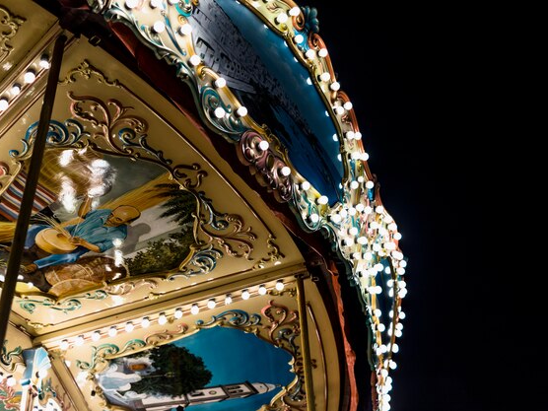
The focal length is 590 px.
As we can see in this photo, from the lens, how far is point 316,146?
465cm

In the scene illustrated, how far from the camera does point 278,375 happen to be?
20.5 ft

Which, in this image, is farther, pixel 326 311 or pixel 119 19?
pixel 326 311

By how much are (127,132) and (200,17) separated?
3.06ft

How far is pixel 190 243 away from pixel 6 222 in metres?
1.45

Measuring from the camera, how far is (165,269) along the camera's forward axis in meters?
5.21

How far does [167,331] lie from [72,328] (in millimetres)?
973

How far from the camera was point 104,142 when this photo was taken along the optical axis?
3.96 metres

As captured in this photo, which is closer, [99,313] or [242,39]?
[242,39]

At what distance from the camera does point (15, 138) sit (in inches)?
152

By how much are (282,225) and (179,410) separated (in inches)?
88.9

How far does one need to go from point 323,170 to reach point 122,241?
5.80 feet

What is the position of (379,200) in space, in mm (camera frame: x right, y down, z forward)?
(1052, -49, 5855)

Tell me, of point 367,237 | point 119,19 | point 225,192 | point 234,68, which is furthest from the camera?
point 367,237

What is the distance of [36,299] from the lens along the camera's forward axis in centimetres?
549

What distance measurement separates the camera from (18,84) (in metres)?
3.48

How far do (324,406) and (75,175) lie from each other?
12.0 feet

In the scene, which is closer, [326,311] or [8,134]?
[8,134]

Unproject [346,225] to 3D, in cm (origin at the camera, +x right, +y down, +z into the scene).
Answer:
(57, 15, 461)

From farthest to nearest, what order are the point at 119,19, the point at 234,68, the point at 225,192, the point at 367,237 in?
the point at 367,237 → the point at 225,192 → the point at 234,68 → the point at 119,19

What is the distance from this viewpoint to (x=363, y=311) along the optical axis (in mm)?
5029

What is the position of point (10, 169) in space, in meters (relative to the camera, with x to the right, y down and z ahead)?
(-1.83, -0.25, 4.08)

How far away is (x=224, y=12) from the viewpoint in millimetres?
3631
